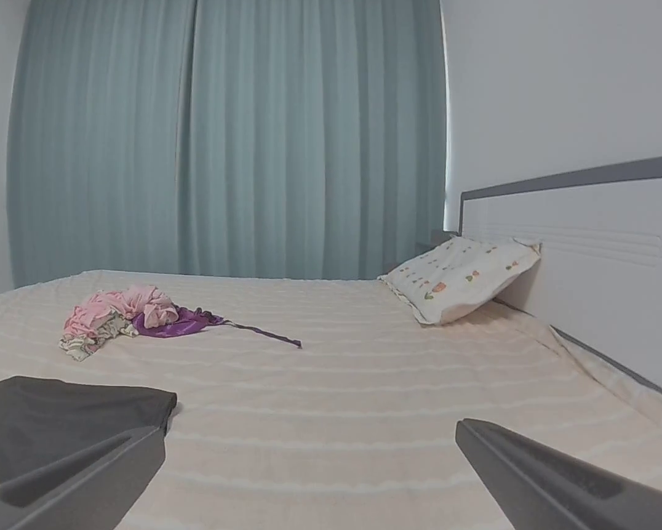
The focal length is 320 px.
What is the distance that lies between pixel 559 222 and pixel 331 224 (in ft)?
4.101

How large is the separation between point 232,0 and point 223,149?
3.432 ft

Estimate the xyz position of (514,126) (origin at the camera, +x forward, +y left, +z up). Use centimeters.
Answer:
(105.1, -68.4, 50.8)

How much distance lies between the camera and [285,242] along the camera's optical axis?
1.872 m

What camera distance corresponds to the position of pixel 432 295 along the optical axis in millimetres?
976

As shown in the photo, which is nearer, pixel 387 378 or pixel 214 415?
pixel 214 415

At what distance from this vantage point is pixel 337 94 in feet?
5.754

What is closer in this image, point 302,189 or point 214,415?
point 214,415

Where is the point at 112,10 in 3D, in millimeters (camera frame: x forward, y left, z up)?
(1622, 1541, 1879)

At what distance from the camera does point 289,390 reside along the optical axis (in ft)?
1.758

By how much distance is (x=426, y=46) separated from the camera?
169.7 cm

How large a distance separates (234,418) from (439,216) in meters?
1.722

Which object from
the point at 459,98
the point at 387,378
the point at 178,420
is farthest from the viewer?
the point at 459,98

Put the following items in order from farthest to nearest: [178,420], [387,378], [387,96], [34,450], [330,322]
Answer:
[387,96], [330,322], [387,378], [178,420], [34,450]

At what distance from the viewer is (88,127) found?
5.730 ft

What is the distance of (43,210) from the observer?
1.819 meters

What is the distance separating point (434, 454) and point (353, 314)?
0.641 metres

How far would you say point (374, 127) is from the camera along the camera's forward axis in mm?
1788

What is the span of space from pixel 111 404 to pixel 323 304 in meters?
0.789

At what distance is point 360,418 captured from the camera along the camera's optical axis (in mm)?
461

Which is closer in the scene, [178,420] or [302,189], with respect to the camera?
[178,420]

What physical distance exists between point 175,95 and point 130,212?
809 millimetres

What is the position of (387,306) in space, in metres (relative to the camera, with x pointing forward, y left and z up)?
(1.093, -0.197, -0.144)
